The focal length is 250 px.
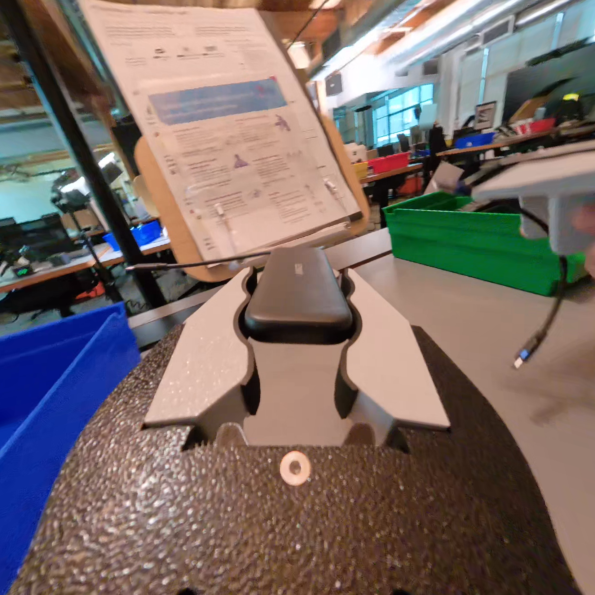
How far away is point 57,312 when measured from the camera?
9.834 ft

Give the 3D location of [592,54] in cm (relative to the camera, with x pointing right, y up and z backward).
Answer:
(492.0, 404.8, -415.6)

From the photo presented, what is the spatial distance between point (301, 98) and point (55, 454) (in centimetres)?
56.3

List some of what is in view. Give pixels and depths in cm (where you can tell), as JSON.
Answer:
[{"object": "blue bin", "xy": [58, 370]}, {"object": "green bin", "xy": [467, 238], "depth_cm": 36.8}, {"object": "cable", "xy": [550, 322]}, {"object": "black hub", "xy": [297, 289], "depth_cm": 10.8}, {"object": "paper stand", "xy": [225, 145], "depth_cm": 38.7}]

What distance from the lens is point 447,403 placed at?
6.7 centimetres

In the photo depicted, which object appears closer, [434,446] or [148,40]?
[434,446]

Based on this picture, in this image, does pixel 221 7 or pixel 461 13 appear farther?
pixel 461 13

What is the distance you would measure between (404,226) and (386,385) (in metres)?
0.457

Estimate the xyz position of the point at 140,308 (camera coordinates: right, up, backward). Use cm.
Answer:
(-155.3, -11.2, -246.4)

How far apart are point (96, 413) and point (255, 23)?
664 millimetres

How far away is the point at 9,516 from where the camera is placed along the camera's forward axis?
0.128 metres

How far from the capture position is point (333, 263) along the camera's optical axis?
1.867 feet

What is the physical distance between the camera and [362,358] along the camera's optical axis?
0.261 feet

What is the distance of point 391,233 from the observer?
1.654 feet

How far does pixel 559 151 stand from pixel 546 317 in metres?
0.200

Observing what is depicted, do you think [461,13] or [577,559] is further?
[461,13]

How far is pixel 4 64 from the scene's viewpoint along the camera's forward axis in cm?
386.2

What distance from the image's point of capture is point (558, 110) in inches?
137.61
